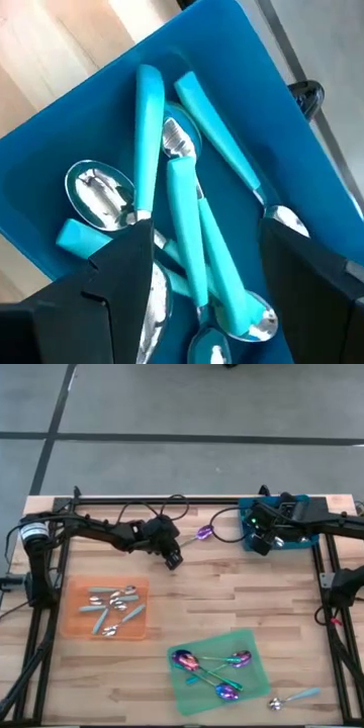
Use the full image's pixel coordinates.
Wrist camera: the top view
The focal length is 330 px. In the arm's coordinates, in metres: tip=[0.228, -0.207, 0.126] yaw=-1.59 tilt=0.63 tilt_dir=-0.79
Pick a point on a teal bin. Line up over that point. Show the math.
Teal bin: pixel (13, 173)
Where the gripper would land: (119, 221)
Offset right in the image ≈ -0.063 m
Offset up in the image ≈ 0.030 m
Image right, in the arm's axes = (cos(yaw), sin(yaw)) = (cos(-1.59), sin(-1.59)) = (-0.019, -1.000)
Image up, in the arm's axes = (-sin(yaw), cos(yaw)) = (1.000, -0.019)
Move = offset right × image right + offset up × image up = -0.063 × (-0.019, -1.000) + 0.030 × (1.000, -0.019) = (0.031, 0.062) m
Target = tip + move = (0.228, -0.207) + (0.031, 0.062) = (0.259, -0.145) m
Distance to move = √(0.031² + 0.062²) = 0.069 m
Lined up already (within 0.02 m)? 0.069 ≥ 0.02, so no
